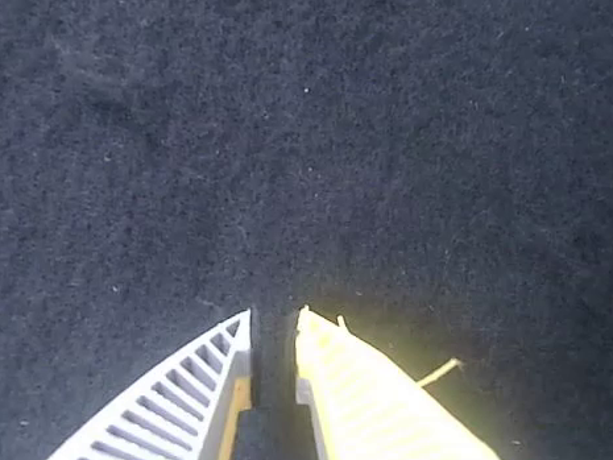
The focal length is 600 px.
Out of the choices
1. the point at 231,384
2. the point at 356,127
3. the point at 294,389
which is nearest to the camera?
the point at 231,384

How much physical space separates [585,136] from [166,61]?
0.107 m

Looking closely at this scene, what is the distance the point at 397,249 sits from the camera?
0.460 ft

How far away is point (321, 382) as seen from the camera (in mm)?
105

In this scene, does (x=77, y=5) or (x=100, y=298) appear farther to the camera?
(x=77, y=5)

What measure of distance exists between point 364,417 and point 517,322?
0.055 m

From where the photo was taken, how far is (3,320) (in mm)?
145

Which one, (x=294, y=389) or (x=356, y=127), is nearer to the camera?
(x=294, y=389)

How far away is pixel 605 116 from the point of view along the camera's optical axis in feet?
0.473

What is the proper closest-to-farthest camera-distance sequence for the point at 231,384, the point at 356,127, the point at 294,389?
the point at 231,384, the point at 294,389, the point at 356,127

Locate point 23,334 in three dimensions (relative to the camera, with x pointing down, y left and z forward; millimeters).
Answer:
(25, 67, 144)

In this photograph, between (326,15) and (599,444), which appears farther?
(326,15)

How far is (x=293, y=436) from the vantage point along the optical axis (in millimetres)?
127

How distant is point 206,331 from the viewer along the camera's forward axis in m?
0.140

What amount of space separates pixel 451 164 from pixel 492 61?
0.029m

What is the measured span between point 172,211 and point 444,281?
68mm

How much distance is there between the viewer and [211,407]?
98mm

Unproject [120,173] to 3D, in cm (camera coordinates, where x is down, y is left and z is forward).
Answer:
(-1.4, 4.7, 15.2)

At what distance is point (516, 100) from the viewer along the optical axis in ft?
0.484

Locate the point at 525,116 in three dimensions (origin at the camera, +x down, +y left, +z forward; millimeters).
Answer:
(-28, -53, 146)

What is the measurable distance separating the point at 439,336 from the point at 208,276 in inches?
2.19

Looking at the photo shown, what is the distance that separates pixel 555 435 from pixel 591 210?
0.169 ft

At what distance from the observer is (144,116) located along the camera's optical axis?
15.6 cm
